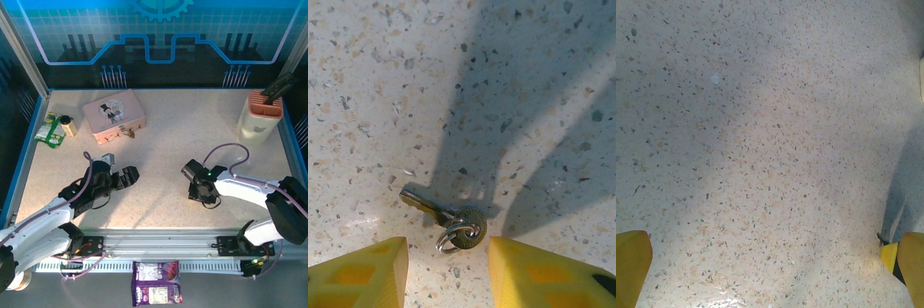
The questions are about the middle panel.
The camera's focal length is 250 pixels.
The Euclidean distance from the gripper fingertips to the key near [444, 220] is 11 mm.
